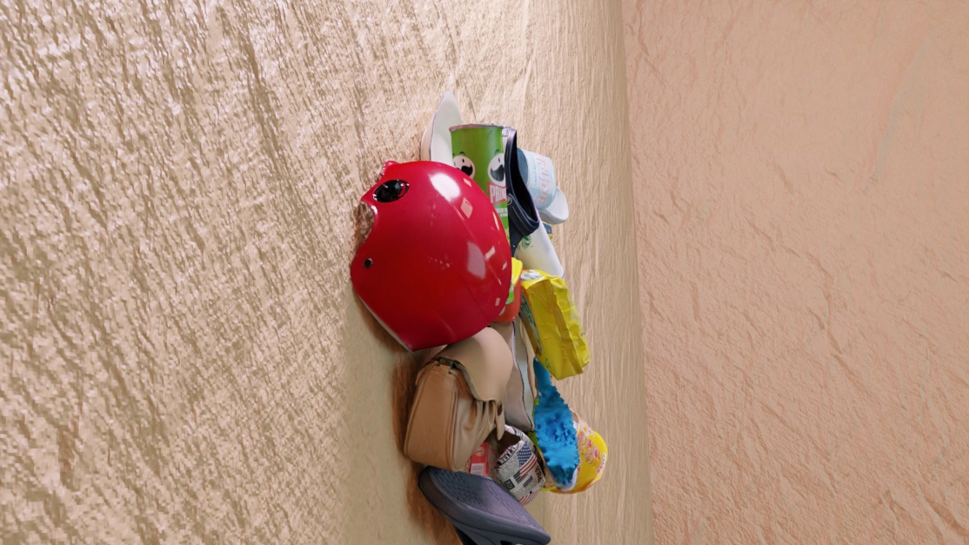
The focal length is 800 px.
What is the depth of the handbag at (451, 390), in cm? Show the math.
Edges: (483, 328), (454, 471)
Real size parallel to the image plane ~ 17.9 cm
Size in the image = sqrt((483 - 454)**2 + (471 - 328)**2) = 146 px
Distance from the camera = focal length * real size / size in the image = 800 * 17.9 / 146 = 98.1 cm
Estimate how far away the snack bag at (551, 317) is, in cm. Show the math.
Edges: (535, 269), (569, 377)
Real size parallel to the image plane ~ 17.9 cm
Size in the image = sqrt((569 - 535)**2 + (377 - 269)**2) = 113 px
Distance from the camera = focal length * real size / size in the image = 800 * 17.9 / 113 = 126.7 cm
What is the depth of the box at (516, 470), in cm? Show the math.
Edges: (519, 429), (519, 503)
Real size parallel to the image plane ~ 10.7 cm
Size in the image = 503 - 429 = 74 px
Distance from the camera = focal length * real size / size in the image = 800 * 10.7 / 74 = 115.7 cm
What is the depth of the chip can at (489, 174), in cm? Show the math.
Edges: (502, 126), (506, 234)
Real size parallel to the image plane ~ 14.2 cm
Size in the image = sqrt((506 - 502)**2 + (234 - 126)**2) = 108 px
Distance from the camera = focal length * real size / size in the image = 800 * 14.2 / 108 = 105.2 cm
